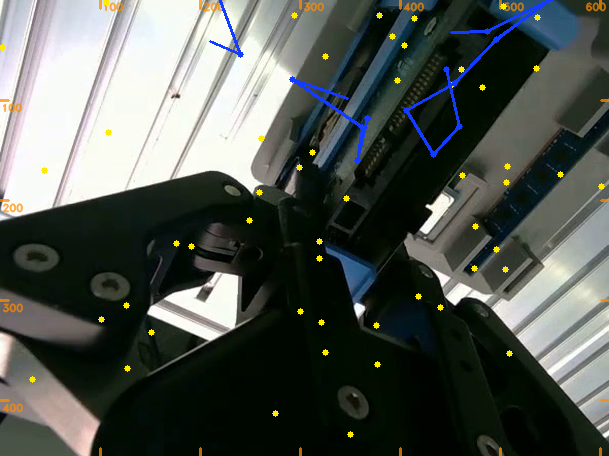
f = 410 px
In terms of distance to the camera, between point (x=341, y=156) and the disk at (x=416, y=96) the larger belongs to point (x=341, y=156).
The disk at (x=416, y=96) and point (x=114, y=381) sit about 10 cm from each other.
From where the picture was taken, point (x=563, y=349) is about 35 cm away.
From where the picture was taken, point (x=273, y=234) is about 11 cm away.
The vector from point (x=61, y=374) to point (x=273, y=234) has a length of 6 cm.
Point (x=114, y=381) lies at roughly 7 cm from the camera.
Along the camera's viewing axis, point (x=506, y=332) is 12 cm out.
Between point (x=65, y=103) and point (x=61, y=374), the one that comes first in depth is point (x=61, y=374).
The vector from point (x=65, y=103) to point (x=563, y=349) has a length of 43 cm.
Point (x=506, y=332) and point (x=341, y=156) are 8 cm apart.
